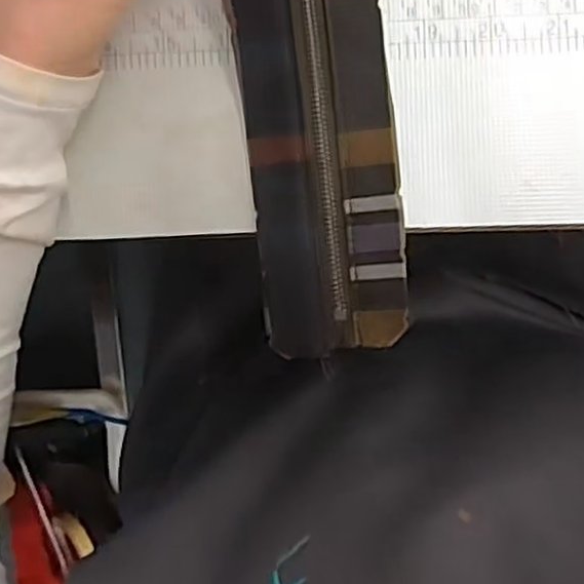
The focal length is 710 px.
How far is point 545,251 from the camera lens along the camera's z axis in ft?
1.453

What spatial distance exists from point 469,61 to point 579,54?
0.135 feet

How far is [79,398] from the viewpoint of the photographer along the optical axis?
2.990ft

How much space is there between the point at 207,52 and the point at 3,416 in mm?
163

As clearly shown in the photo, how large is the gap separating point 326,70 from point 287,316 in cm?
9.7

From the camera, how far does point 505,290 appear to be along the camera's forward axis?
0.415m

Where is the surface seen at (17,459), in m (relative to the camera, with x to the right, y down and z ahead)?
(-0.338, 0.194, 0.936)

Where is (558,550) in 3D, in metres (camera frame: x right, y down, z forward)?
(0.070, 0.065, 0.209)

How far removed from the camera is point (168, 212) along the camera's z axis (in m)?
0.277

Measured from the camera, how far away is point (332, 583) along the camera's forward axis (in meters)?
0.213

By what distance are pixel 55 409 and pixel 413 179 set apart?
738 mm

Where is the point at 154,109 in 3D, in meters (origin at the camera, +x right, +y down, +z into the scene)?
(-0.054, -0.073, 0.271)

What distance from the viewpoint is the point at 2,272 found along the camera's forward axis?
0.264 meters

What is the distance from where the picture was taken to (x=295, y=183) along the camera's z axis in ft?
0.898

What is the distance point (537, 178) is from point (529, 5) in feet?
0.217

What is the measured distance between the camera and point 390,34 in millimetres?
261

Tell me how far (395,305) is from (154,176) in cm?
10.6

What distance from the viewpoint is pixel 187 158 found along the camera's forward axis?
0.898 ft
